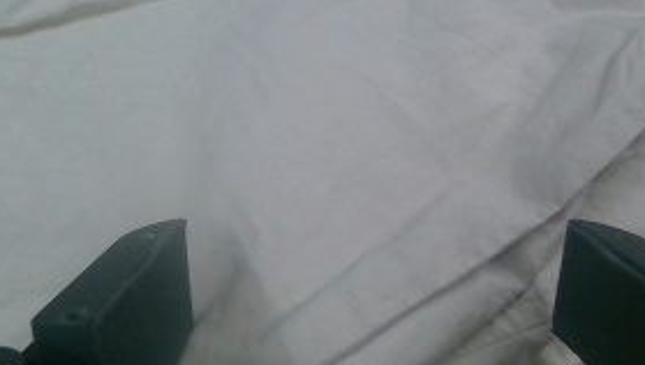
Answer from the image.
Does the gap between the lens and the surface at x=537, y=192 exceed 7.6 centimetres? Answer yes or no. Yes.
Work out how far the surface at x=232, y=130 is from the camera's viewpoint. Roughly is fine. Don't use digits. Thirteen centimetres.
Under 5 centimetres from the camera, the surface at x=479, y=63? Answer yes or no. No.
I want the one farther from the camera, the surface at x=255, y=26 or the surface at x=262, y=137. The surface at x=255, y=26.
